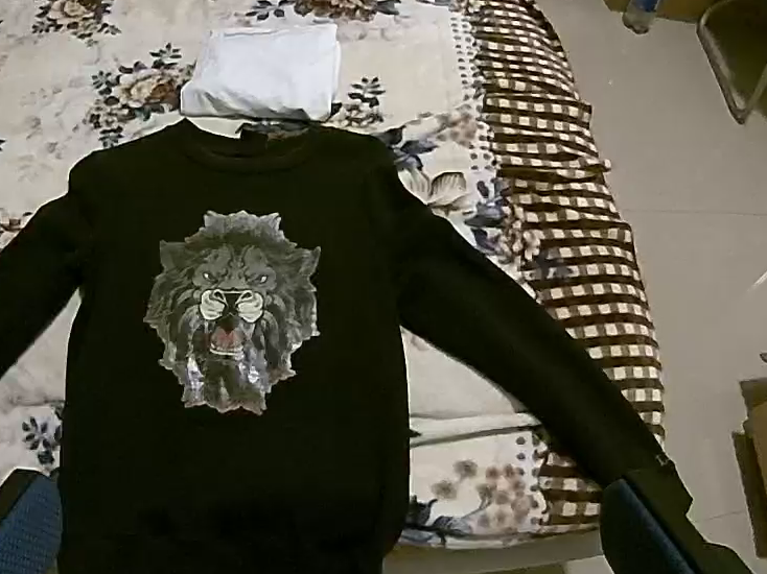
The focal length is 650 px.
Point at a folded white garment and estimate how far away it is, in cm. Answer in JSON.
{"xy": [274, 68], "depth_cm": 91.8}
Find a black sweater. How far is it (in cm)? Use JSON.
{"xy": [232, 355], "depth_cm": 70.2}
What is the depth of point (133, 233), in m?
0.774
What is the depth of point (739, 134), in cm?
163.0
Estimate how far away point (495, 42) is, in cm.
100.9
